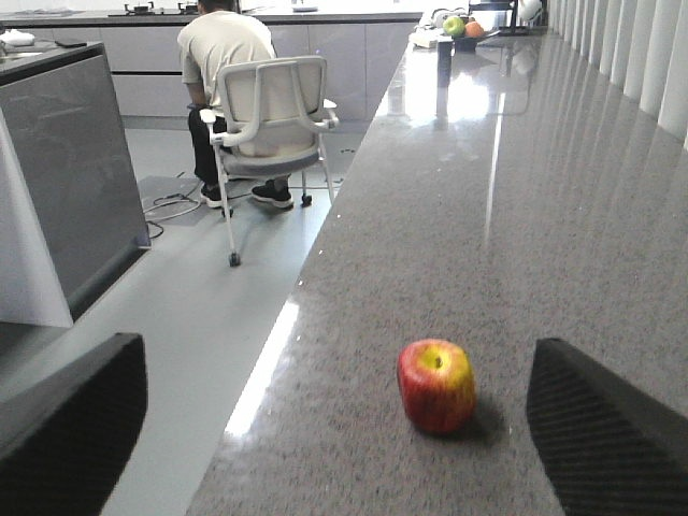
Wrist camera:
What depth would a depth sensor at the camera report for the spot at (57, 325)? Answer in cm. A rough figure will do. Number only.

210

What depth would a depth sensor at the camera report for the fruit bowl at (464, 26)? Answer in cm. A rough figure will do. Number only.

218

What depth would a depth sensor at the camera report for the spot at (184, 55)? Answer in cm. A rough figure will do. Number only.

252

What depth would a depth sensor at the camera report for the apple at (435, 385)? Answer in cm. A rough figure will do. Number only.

44

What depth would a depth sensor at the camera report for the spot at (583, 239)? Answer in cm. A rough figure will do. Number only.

77

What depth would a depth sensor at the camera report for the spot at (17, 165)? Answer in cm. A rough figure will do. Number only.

177

